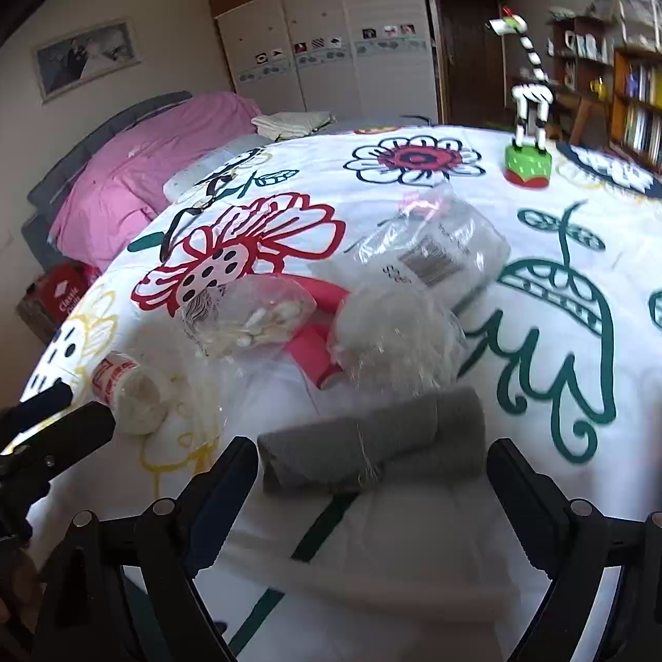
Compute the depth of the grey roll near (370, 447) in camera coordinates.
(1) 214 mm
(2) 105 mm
(2) 105 mm
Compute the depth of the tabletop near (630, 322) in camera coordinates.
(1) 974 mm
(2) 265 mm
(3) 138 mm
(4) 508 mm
(3) 138 mm
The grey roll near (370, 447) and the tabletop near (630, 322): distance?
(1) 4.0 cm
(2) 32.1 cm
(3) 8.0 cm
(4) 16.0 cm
(4) 16.0 cm
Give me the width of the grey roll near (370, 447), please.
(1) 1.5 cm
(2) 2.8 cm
(2) 2.8 cm
